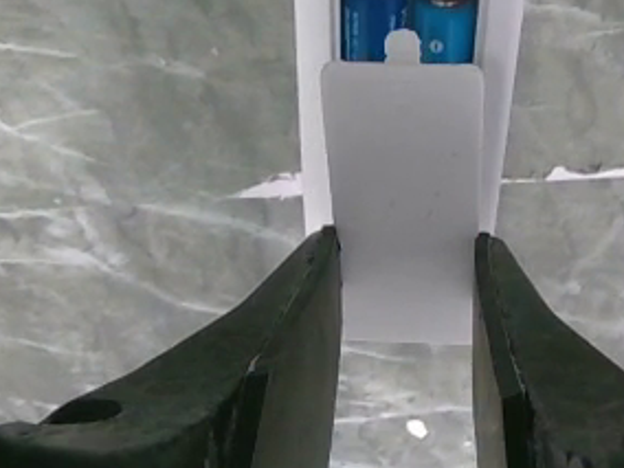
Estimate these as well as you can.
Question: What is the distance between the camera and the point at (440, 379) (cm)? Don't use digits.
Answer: twenty-two centimetres

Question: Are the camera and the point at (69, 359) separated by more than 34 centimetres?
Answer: no

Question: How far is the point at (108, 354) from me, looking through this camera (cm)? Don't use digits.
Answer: twenty-three centimetres

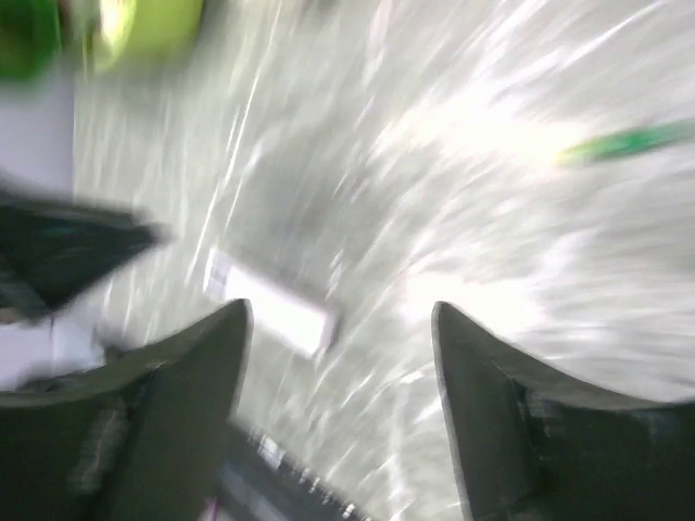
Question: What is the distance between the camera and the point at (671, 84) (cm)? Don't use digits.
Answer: twenty-two centimetres

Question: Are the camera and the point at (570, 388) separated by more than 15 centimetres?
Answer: no

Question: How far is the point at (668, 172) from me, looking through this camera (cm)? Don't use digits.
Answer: twenty-two centimetres

